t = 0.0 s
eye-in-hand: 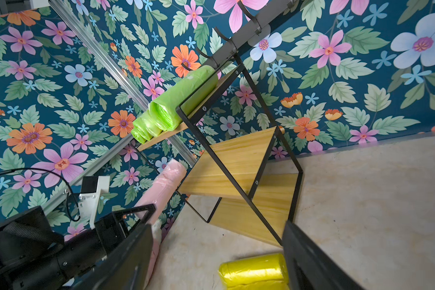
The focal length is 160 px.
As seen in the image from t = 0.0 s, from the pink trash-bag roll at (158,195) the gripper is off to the right.
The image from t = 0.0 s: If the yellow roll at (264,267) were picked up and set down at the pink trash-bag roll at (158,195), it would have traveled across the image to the left.
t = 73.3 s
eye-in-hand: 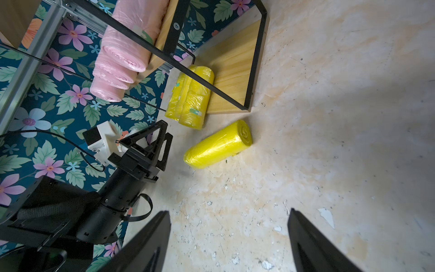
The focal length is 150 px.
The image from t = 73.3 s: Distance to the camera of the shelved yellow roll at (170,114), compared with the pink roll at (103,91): farther.
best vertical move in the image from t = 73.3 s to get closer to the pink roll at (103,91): up
